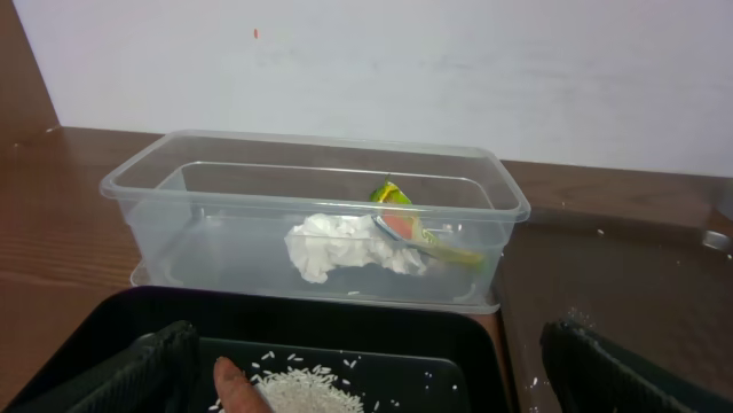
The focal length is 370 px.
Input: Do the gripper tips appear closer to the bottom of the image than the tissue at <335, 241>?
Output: yes
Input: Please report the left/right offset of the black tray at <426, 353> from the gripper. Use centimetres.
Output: right: 4.4
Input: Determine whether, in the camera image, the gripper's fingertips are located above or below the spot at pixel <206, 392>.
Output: above
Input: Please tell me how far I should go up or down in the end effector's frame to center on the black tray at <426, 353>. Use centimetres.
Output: down: 15.0
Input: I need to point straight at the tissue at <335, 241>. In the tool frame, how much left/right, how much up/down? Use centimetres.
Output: left: 2.7, down: 8.3
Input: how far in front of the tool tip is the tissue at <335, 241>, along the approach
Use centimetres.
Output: 18.4
